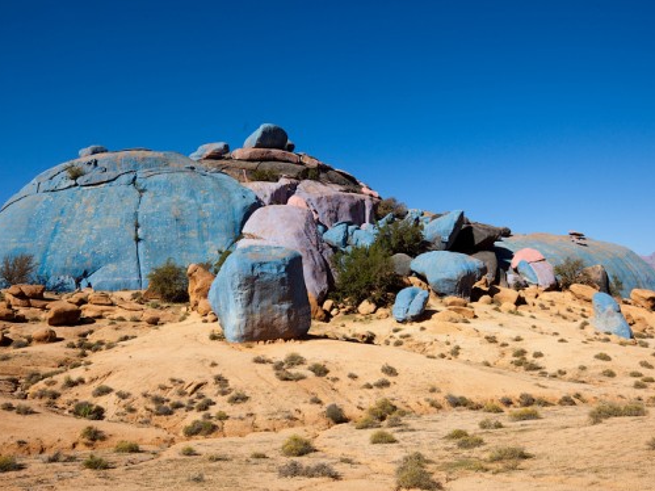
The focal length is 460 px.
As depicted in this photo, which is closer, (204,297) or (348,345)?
(348,345)

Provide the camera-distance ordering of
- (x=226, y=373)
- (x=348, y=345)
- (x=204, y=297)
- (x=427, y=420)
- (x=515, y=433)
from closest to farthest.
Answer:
(x=515, y=433)
(x=427, y=420)
(x=226, y=373)
(x=348, y=345)
(x=204, y=297)

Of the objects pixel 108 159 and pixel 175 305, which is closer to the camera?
pixel 175 305

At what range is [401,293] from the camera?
24260mm

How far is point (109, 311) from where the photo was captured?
24.4 meters

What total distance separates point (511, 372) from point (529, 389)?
9.10 ft

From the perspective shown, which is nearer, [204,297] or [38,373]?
[38,373]

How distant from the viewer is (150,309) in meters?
25.6

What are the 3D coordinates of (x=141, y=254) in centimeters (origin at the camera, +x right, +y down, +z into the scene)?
(-1249, 56, 3103)

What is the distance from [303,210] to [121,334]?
14847 millimetres

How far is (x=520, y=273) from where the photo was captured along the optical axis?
114 feet

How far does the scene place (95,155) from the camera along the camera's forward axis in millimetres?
37557

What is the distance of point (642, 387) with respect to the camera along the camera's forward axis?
1506 cm

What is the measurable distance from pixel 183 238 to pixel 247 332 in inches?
651

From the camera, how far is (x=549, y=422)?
1050 centimetres

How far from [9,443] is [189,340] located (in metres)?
8.47

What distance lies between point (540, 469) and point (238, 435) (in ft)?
23.8

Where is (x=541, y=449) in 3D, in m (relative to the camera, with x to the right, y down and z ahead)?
(3.75, 3.58, 8.20)

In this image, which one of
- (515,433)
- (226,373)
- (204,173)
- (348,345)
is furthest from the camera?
(204,173)

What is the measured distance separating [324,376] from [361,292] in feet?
39.3

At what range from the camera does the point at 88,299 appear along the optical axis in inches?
1007

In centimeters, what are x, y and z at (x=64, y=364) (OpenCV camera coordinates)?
(-941, 425, 1668)

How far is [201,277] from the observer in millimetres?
25385
